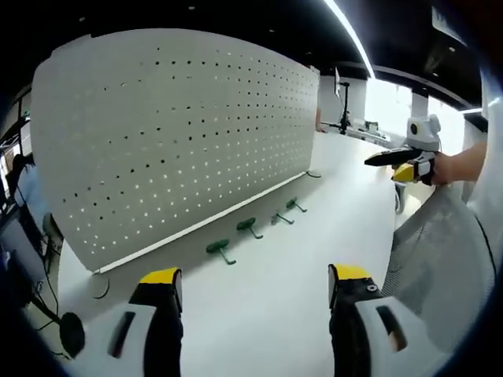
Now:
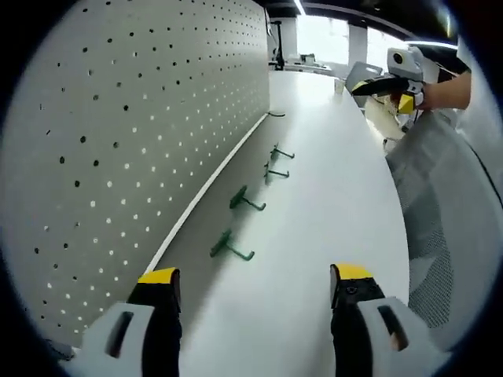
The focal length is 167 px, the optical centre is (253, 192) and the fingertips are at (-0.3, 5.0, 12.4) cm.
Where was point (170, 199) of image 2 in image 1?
[187, 211]
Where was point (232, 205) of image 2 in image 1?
[238, 227]
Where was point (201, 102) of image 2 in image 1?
[242, 148]
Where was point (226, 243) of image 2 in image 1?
[220, 248]
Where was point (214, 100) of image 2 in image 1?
[254, 151]
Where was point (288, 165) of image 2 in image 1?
[297, 216]
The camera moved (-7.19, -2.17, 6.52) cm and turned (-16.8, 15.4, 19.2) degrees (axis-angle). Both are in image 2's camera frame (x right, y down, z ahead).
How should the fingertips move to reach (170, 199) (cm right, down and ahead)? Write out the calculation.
Same point in image 1: (187, 211)
Lens distortion: too large to triangulate
Depth ≈ 20.4 cm
Right of the camera ≈ -11.1 cm
Down from the camera ≈ 1.0 cm
From the fingertips = (right, down, depth) - fingertips = (-11.1, 1.0, 20.4) - (-0.3, 5.0, 12.4) = (-10.8, -4.0, 8.0) cm
Would closing now pinch that exact spot? no
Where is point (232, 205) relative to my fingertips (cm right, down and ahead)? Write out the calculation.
Same point in image 1: (238, 227)
Lens distortion: small
With the camera's turn undone = (238, 227) rotated by (16.8, -15.4, -19.2) degrees = (197, 189)
Disparity in x = 197 - 232 = -35 px
Pixels from centre = 197 - 253 = -56 px
Depth = (focal length · move right - pixels from centre · move ahead) / disparity = (167 · (-7.19) - (-56) · 6.52) / (-35) = (-1200.73 - (-365.12)) / (-35) = -835.61 / (-35) = 23.9 cm
Right of the camera = (x - centre x) · depth / focal length = (232 - 253) · 23.9 / 167 = -3.0 cm
Down from the camera = (y - centre y) · depth / focal length = (205 - 192) · 23.9 / 167 = 1.9 cm
From the fingertips = (right, down, depth) - fingertips = (-3.0, 1.9, 23.9) - (-0.3, 5.0, 12.4) = (-2.7, -3.1, 11.5) cm
Would closing now pinch that exact spot? no
